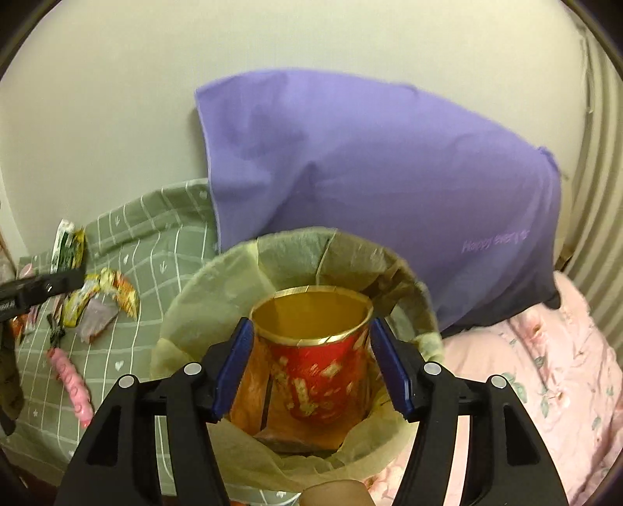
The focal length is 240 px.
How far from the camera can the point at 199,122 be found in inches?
12.07

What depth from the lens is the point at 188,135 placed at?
1.030 ft

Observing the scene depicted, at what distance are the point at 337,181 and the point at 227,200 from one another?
14.4 cm

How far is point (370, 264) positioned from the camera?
0.20 meters

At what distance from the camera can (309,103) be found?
0.858ft

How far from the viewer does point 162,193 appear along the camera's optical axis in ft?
1.03

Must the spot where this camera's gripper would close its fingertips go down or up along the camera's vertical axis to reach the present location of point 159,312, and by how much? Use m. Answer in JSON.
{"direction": "down", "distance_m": 0.037}

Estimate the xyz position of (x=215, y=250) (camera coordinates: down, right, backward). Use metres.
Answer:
(-0.023, -0.156, -0.368)

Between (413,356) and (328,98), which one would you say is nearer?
(413,356)

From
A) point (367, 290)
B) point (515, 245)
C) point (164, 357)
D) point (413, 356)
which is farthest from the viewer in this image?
point (515, 245)

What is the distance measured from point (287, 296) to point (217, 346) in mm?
76

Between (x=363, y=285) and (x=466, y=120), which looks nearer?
(x=363, y=285)

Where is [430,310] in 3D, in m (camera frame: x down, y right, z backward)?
(0.032, 0.083, -0.149)

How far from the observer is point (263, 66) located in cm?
27.5

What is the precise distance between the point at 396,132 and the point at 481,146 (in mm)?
207

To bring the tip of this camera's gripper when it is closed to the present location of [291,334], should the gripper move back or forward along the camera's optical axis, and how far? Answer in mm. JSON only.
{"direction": "forward", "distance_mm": 33}

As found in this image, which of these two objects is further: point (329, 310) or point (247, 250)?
point (247, 250)

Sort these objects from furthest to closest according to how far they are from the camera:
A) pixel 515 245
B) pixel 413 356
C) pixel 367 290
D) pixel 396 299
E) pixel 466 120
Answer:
pixel 515 245 > pixel 466 120 > pixel 367 290 > pixel 396 299 > pixel 413 356

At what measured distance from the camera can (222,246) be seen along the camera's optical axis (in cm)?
30.8

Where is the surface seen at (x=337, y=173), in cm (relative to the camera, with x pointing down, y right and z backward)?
(-11.2, 3.1, -27.8)

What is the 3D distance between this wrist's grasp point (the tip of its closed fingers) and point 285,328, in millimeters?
37

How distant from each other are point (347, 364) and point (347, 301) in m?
0.04

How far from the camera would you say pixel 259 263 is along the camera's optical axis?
0.760 feet

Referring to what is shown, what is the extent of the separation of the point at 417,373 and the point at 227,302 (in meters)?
0.18

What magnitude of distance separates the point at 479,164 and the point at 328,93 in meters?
0.29

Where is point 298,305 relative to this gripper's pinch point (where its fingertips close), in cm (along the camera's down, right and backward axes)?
(-0.8, -1.0, -3.2)

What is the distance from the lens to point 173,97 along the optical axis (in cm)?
26.4
